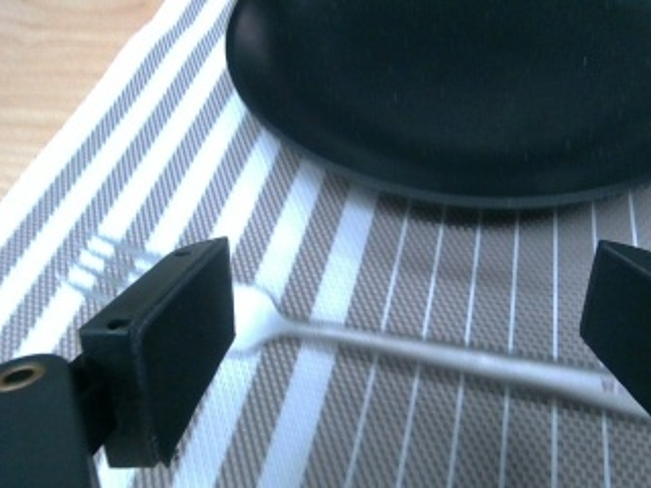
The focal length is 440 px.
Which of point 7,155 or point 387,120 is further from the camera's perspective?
point 7,155

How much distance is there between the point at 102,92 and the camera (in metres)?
0.221

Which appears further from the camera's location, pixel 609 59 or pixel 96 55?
pixel 96 55

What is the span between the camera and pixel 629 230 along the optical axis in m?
0.137

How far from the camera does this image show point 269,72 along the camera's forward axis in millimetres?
186

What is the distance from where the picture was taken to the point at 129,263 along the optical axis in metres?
0.162

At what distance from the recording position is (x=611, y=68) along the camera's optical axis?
171mm

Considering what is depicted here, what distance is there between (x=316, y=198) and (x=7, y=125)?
158 millimetres

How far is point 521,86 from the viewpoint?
0.574ft

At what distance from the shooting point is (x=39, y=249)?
0.563 ft

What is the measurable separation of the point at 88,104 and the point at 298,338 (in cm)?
16.1

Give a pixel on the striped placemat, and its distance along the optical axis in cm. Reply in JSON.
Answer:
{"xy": [501, 253], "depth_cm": 14.0}

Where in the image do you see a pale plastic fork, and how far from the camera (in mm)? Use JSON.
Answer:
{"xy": [411, 352], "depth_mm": 125}

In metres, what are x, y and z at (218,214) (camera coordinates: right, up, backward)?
(-0.039, 0.011, -0.167)

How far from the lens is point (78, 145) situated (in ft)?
0.659

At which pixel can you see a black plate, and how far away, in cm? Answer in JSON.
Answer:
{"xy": [501, 92], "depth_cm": 17.5}

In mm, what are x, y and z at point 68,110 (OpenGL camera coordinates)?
(-120, 62, -217)

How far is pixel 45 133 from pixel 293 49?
0.118 m

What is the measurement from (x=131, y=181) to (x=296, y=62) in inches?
3.38

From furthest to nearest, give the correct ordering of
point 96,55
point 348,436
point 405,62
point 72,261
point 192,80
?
point 96,55
point 192,80
point 405,62
point 72,261
point 348,436
